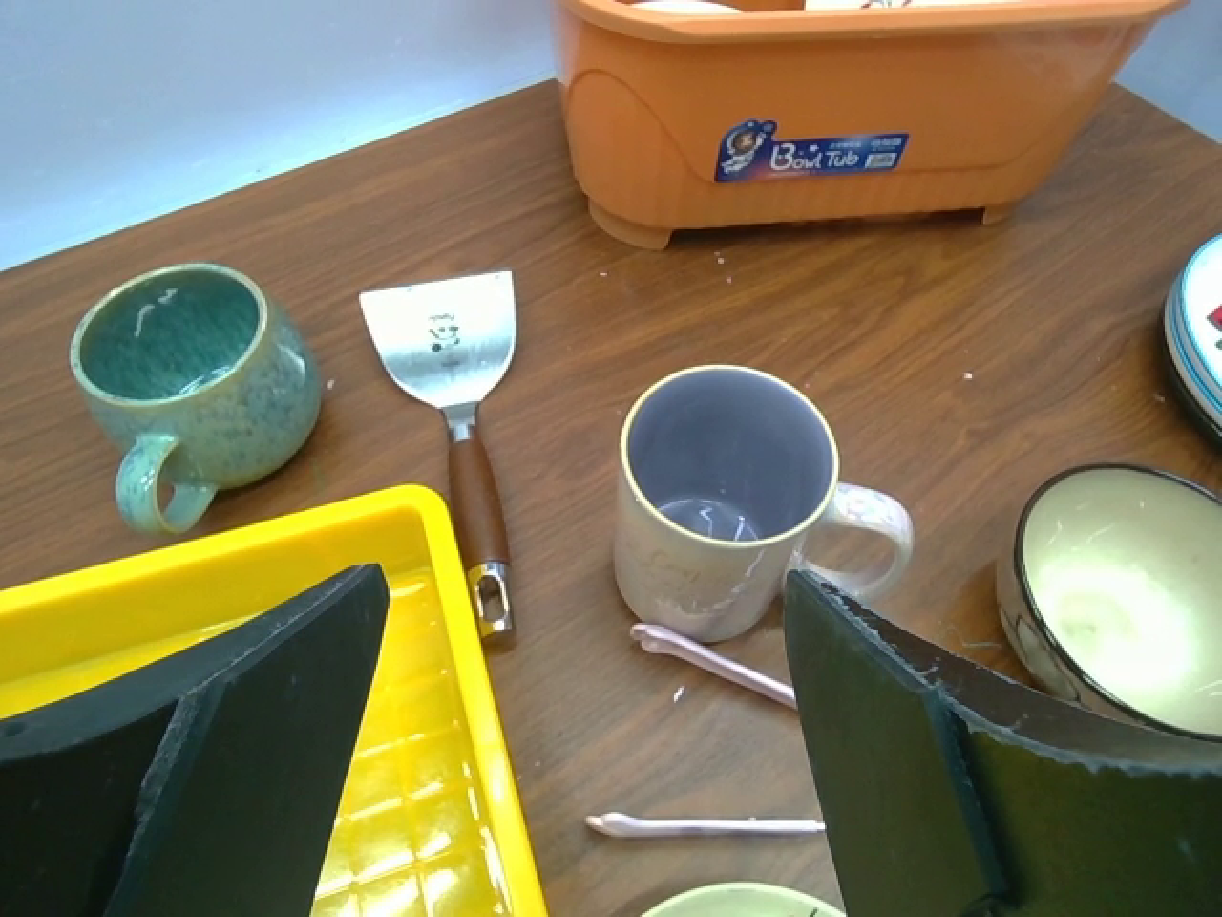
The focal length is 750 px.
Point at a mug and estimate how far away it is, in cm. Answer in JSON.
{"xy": [728, 453], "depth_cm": 35.5}
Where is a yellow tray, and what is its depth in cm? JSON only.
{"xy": [430, 841], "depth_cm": 31.7}
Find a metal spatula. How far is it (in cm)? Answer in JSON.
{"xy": [443, 335], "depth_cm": 44.4}
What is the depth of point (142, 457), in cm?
33.6
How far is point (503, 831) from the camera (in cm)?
26.7
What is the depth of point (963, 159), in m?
0.475
